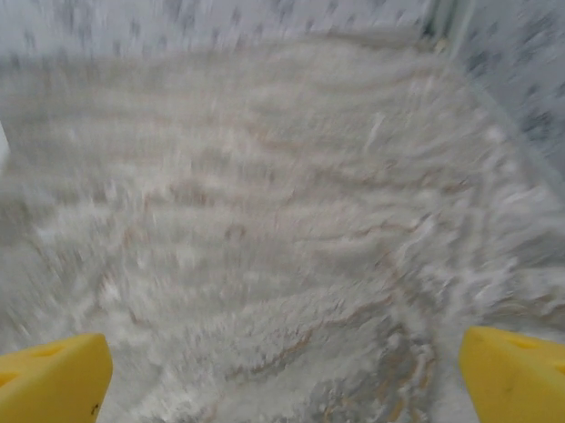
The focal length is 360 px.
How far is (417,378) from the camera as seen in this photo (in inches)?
7.27

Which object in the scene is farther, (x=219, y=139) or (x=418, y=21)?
(x=418, y=21)

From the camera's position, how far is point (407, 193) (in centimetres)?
26.2

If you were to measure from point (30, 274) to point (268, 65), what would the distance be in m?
0.285

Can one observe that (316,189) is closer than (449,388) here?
No

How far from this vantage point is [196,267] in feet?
0.752

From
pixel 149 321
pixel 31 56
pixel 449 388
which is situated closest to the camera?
pixel 449 388

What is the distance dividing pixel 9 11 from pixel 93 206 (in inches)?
10.77

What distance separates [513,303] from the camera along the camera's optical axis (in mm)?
208

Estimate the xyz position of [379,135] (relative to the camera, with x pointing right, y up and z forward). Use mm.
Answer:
(83, 65, 302)

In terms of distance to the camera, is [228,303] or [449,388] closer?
[449,388]

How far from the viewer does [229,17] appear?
0.413 m

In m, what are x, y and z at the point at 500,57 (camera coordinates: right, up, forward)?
(0.236, 0.166, 0.382)

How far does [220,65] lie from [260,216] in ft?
0.679

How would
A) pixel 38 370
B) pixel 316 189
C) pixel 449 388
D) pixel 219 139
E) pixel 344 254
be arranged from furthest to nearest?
1. pixel 219 139
2. pixel 316 189
3. pixel 344 254
4. pixel 449 388
5. pixel 38 370

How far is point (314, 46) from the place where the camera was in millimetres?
394

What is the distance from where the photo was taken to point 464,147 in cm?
28.9

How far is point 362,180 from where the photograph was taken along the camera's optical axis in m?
0.271

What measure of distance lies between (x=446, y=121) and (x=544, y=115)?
112 mm

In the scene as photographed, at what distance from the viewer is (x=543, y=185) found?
0.863ft

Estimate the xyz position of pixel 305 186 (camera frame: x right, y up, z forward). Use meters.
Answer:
(0.017, 0.018, 0.268)

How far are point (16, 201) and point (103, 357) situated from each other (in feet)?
0.787

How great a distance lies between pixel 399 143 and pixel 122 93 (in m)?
0.269
